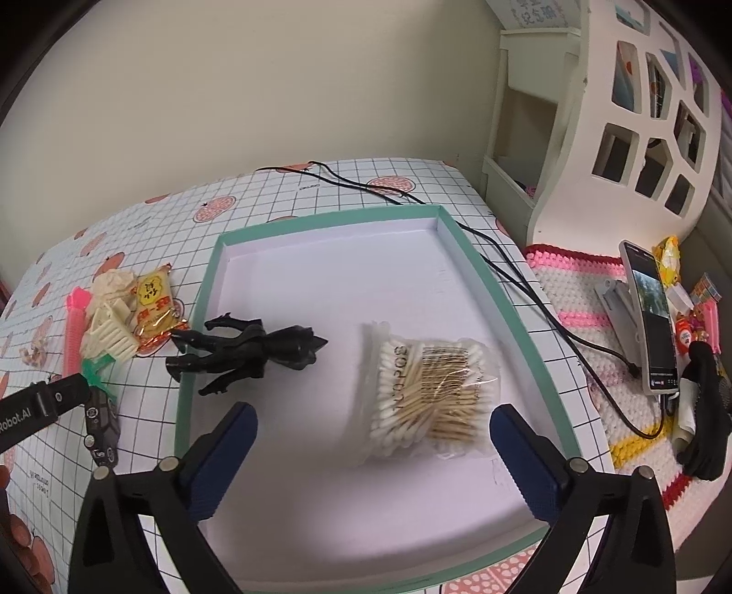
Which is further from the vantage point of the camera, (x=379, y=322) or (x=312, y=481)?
(x=379, y=322)

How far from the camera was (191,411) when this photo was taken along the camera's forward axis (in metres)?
0.149

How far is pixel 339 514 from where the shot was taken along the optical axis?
13.1 cm

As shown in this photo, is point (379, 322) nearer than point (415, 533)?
No

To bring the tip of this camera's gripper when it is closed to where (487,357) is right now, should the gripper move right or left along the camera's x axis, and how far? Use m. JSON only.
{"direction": "right", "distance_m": 0.068}

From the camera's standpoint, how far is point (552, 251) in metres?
0.267

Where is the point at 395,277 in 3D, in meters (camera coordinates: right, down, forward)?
(0.021, -0.039, 0.242)

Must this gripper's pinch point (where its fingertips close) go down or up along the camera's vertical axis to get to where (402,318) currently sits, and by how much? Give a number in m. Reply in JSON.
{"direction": "up", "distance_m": 0.039}

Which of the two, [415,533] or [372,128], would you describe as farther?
[372,128]

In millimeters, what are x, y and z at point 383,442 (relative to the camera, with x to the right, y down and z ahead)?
(7, 65, 144)

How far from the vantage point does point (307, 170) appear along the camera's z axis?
40.2 cm

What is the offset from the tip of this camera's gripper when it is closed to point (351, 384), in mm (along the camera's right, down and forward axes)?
(-14, 5, 52)

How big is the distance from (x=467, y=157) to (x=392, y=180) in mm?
223

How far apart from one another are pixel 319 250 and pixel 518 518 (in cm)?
27.5

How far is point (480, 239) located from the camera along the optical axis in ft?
0.935

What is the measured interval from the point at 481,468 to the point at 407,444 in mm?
53

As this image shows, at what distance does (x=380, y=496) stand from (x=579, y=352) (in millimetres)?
204

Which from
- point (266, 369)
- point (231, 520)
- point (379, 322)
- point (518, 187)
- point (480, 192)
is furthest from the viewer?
point (480, 192)

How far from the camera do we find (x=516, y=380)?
0.180 meters

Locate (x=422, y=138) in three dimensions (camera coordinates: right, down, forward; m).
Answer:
(0.097, -0.343, 0.437)

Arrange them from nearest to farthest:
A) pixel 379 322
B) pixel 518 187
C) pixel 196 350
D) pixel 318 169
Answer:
pixel 196 350 < pixel 379 322 < pixel 518 187 < pixel 318 169

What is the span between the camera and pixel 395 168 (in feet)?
1.315

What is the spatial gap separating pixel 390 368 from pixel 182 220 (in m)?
0.381

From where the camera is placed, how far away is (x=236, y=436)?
3.28 inches

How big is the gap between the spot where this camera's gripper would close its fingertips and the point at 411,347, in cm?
4.6

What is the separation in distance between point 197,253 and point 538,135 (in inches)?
25.12

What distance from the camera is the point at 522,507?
127 millimetres
